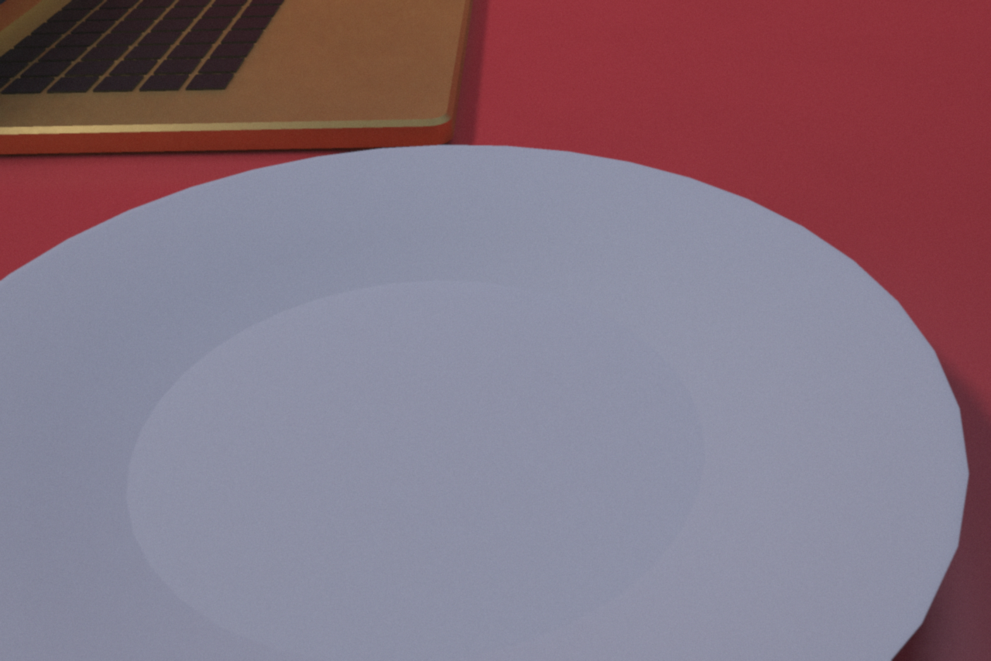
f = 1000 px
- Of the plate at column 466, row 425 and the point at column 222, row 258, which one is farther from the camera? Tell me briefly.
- I think the point at column 222, row 258.
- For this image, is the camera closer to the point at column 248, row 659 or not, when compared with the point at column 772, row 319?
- Yes
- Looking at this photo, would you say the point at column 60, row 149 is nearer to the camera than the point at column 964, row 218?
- No
